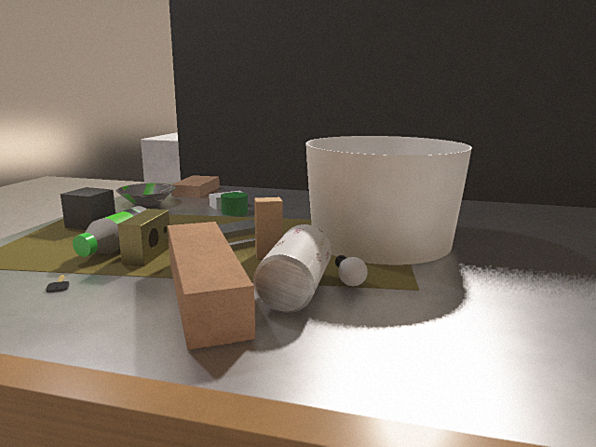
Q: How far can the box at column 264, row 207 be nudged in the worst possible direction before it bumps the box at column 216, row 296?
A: 53 millimetres.
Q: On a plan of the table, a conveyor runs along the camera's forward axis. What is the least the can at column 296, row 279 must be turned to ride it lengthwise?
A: 13 degrees.
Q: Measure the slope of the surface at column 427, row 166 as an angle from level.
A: 86 degrees.
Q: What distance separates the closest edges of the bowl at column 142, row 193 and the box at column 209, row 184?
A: 13 millimetres.
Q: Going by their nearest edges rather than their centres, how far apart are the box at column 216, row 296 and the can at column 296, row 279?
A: 13 millimetres.
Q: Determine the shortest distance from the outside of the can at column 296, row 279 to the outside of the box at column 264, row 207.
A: 45 millimetres.
